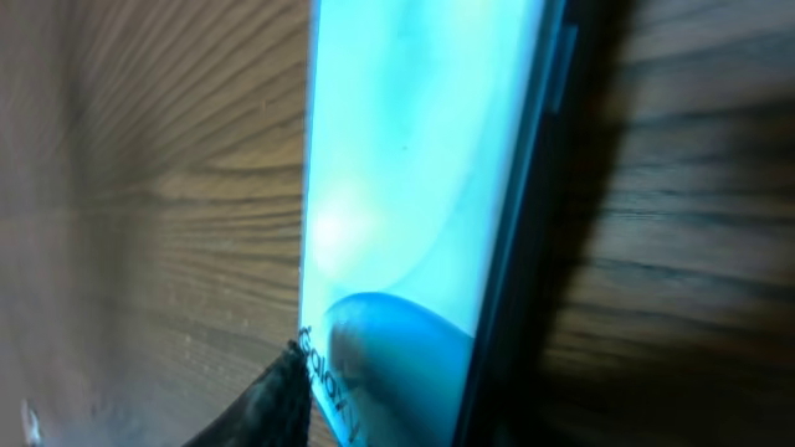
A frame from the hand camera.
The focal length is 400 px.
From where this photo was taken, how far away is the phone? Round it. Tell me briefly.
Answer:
The phone is at a depth of 8 centimetres.
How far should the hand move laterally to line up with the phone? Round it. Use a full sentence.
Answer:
Seen from the wrist camera, the phone is offset from the fingertips by 1 centimetre right.
